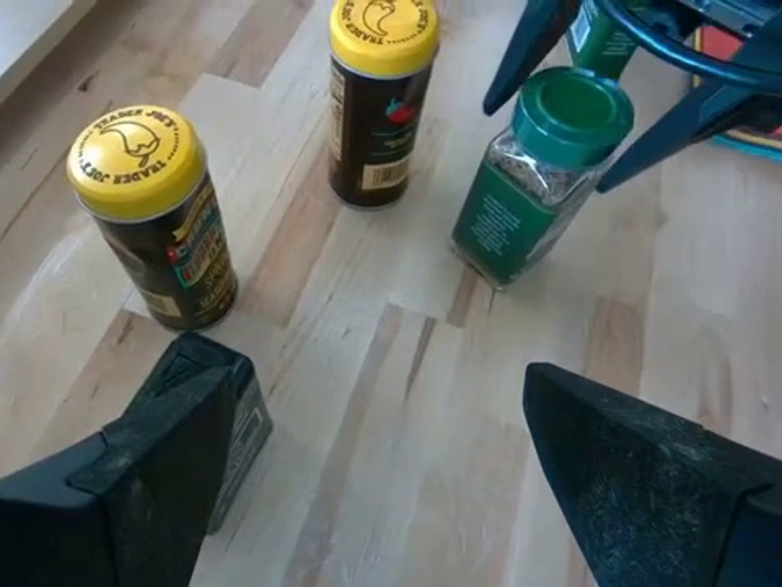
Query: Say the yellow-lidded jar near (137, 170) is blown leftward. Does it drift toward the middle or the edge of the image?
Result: the edge
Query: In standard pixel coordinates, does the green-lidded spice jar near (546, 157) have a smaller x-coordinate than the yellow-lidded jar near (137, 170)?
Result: no
